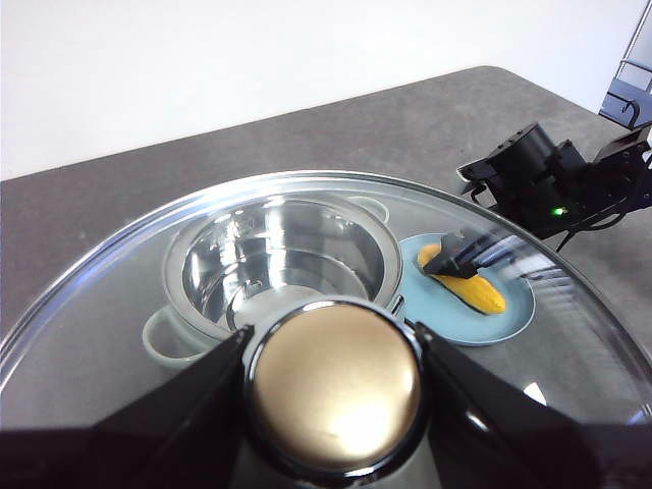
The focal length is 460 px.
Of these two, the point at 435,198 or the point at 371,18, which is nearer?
the point at 435,198

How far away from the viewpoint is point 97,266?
0.605ft

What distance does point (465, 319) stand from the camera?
57.8cm

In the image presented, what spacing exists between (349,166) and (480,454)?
76.1 centimetres

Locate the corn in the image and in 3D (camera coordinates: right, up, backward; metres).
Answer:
(469,288), at (0.171, -0.055, -0.585)

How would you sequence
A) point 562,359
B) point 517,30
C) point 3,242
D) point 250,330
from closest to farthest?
1. point 250,330
2. point 562,359
3. point 3,242
4. point 517,30

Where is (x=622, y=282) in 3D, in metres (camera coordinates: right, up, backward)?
(0.398, -0.052, -0.641)

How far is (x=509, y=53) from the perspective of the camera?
1.215 meters

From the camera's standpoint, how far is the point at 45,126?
2.436 ft

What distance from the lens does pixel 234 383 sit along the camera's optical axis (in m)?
0.106

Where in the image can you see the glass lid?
[123,307]

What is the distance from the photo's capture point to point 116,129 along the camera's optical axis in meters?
0.809

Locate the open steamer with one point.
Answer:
(286, 260)

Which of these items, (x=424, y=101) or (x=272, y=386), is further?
(x=424, y=101)

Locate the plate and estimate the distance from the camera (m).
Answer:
[448, 317], 0.580 m

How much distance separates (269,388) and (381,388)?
0.024m

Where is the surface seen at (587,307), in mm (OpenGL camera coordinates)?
(101, -25, -186)

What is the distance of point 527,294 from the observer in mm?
600

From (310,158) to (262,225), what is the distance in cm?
64.5

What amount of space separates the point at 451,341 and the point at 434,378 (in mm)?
468

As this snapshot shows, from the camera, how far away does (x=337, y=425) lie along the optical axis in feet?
0.310
